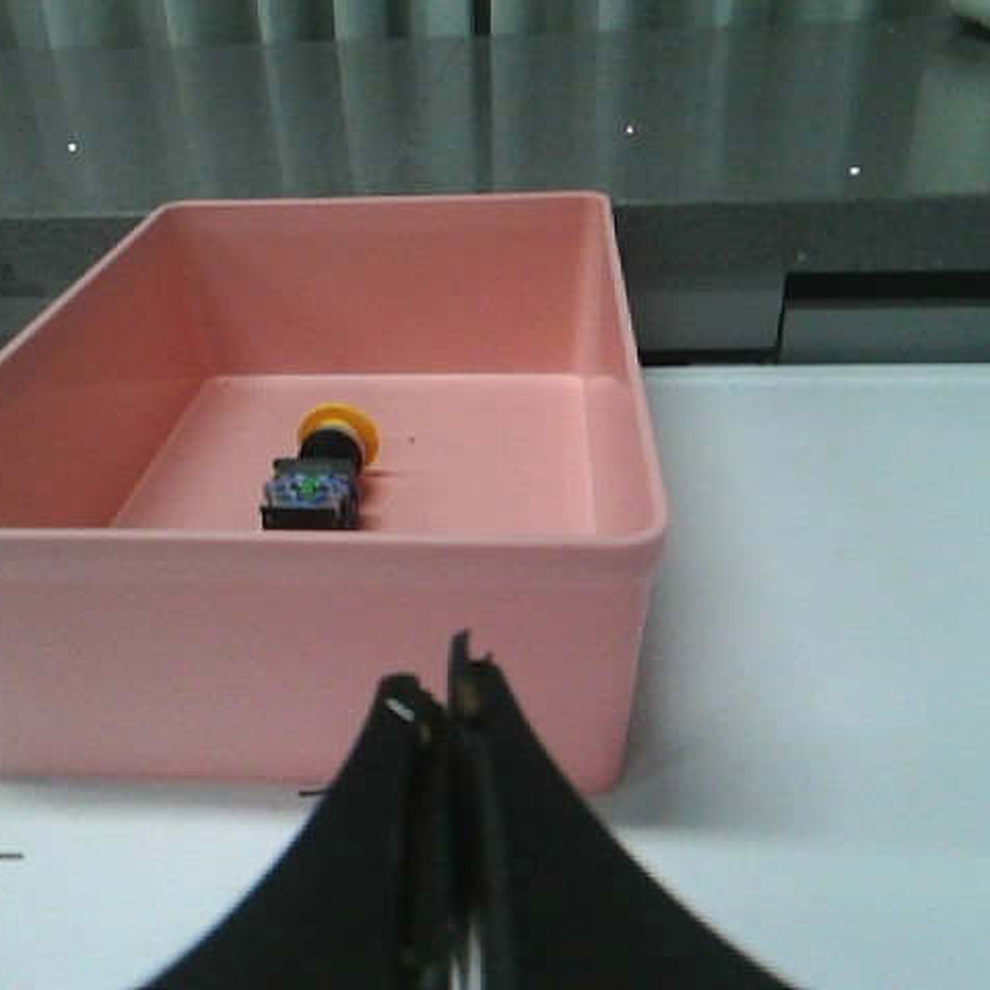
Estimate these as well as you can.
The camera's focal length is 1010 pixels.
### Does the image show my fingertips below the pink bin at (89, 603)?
yes

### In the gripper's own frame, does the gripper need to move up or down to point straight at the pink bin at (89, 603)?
down

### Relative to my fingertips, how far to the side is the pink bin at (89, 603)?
10.0 centimeters left

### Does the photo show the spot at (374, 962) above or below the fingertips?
below

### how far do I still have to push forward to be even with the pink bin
roughly 16.0 centimeters

